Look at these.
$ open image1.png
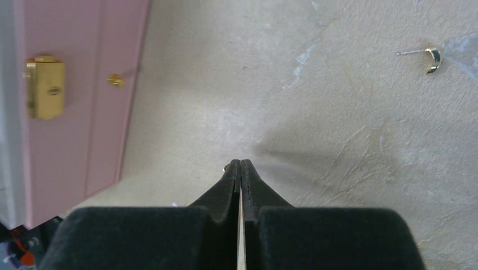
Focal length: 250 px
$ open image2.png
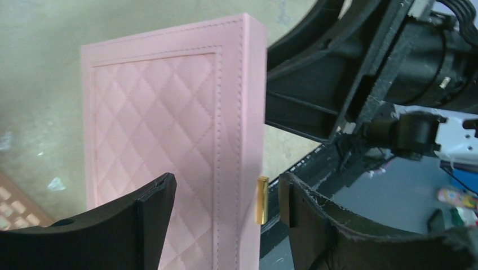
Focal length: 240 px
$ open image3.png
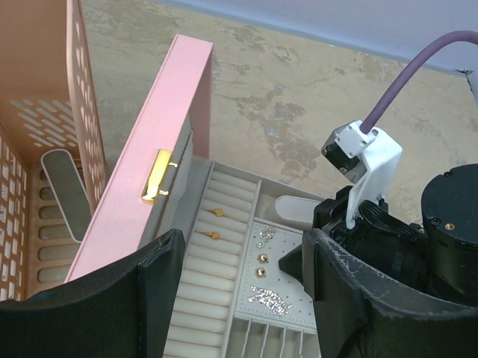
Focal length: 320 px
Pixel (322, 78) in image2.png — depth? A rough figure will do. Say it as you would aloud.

Sixteen centimetres.

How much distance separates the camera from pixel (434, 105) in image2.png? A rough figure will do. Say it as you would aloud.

Seventeen centimetres.

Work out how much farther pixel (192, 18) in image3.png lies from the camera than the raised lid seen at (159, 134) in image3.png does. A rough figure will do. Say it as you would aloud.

Thirty-nine centimetres.

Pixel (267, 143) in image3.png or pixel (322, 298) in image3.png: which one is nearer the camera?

Pixel (322, 298) in image3.png.

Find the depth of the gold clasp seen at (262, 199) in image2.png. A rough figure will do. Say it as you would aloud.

Fifteen centimetres.

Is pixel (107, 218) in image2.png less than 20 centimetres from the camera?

Yes.

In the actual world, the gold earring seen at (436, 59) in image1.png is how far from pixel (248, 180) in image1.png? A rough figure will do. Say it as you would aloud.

Eleven centimetres.

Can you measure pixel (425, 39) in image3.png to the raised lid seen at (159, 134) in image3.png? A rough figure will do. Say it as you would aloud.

Seventy-six centimetres.

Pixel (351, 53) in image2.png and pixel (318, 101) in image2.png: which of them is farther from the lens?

Pixel (318, 101) in image2.png.

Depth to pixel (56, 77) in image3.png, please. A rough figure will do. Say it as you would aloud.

Twenty-seven centimetres.

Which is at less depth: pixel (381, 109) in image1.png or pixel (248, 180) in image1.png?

Pixel (248, 180) in image1.png.

